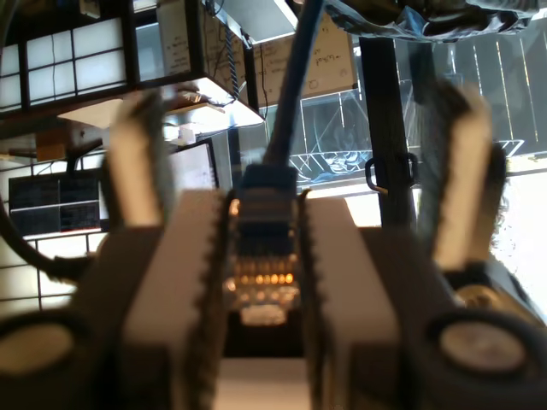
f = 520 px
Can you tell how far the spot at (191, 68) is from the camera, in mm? 1622 mm.
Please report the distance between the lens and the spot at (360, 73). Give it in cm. 266 cm.
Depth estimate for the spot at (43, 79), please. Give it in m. 2.55 m.
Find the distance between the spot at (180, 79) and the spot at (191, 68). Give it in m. 0.05 m.
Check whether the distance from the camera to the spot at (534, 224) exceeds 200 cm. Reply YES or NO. YES.
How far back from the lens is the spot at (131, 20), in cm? 247 cm.
